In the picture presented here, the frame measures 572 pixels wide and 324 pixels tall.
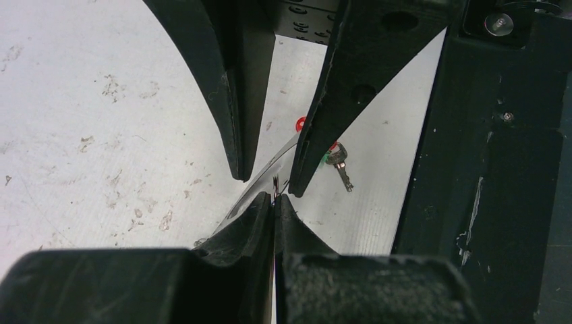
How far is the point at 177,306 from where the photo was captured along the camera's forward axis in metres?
0.035

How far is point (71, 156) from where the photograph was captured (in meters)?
0.326

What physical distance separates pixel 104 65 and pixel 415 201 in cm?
38.6

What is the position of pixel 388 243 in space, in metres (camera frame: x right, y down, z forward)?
(0.103, 0.076, 0.286)

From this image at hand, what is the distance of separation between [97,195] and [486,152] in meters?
0.415

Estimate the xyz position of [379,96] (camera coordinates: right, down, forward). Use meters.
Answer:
(0.104, -0.075, 0.318)

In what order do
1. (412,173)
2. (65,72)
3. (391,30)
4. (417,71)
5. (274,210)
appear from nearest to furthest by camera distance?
1. (391,30)
2. (274,210)
3. (412,173)
4. (417,71)
5. (65,72)

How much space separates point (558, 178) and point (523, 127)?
0.060 meters

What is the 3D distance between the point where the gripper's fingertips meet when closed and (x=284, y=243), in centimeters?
6.6

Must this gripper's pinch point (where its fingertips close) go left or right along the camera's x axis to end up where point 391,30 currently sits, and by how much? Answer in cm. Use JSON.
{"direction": "right", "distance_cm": 3.0}

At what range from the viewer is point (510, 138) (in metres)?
0.300

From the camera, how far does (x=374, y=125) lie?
312 millimetres

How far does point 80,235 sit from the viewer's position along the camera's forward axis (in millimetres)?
306

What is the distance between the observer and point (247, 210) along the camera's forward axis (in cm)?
11.4

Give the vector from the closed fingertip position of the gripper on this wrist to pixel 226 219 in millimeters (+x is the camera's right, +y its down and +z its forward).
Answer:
(-55, 39, 151)

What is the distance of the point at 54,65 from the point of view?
0.351 meters

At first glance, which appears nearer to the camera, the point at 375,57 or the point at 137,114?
the point at 375,57

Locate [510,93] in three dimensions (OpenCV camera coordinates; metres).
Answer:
(0.243, -0.077, 0.310)

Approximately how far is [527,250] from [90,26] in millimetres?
546

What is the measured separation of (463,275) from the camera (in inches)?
10.84

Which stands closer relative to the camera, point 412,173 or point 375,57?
point 375,57

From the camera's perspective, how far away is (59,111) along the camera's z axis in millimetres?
338

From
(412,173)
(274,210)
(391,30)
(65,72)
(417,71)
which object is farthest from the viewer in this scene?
(65,72)

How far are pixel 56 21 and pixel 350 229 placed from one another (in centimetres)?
43.8

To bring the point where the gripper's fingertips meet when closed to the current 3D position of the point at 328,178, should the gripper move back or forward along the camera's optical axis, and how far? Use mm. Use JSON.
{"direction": "forward", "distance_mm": 154}

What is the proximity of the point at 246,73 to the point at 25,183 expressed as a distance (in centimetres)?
35.3

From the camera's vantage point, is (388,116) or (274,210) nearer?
(274,210)
